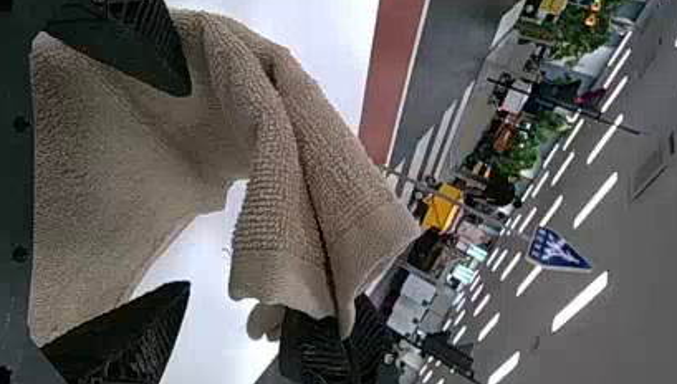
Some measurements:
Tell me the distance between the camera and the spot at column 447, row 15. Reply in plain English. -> The z-distance from the camera to the spot at column 447, row 15 is 328 centimetres.
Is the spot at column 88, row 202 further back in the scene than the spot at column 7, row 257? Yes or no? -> Yes
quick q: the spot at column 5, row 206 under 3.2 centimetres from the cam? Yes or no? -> No
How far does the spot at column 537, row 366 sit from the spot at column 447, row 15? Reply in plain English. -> As the crow flies, the spot at column 447, row 15 to the spot at column 537, row 366 is 432 centimetres.
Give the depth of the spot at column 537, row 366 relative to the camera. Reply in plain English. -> The estimated depth of the spot at column 537, row 366 from the camera is 455 centimetres.
